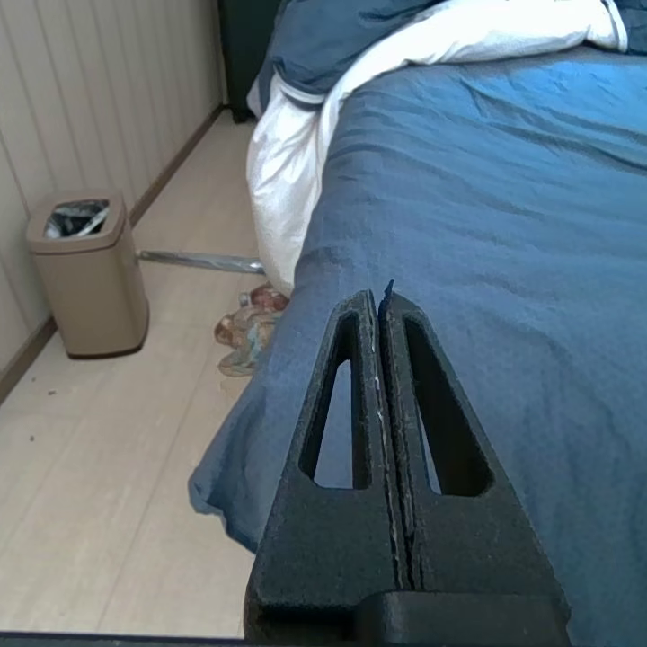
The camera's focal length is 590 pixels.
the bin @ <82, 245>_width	15.6 centimeters.
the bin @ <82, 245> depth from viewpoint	94.0 centimeters.
